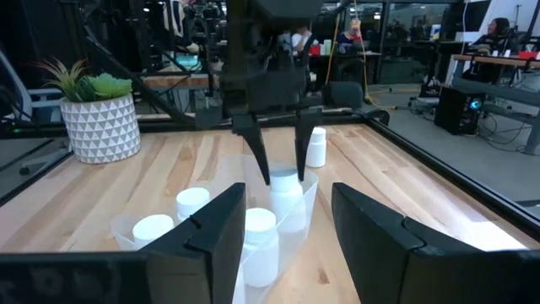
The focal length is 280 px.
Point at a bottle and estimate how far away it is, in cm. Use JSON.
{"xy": [261, 237], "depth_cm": 24.9}
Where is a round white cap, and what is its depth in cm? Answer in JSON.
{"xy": [194, 198], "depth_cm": 29.5}
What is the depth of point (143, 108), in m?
0.824
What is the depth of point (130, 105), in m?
0.569
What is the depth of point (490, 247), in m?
0.326
